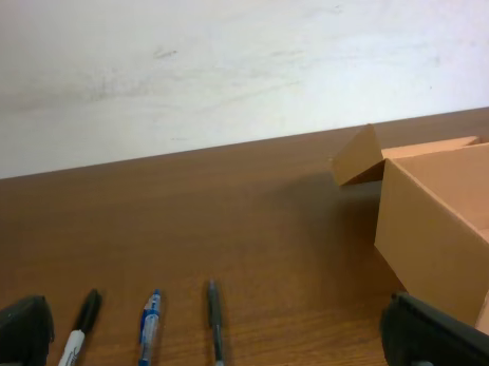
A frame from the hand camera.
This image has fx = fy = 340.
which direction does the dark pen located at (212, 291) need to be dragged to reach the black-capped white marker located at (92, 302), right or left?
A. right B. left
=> B
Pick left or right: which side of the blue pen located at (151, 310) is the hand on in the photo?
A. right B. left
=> A
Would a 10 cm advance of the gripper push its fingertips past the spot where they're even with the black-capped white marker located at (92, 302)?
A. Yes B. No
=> B
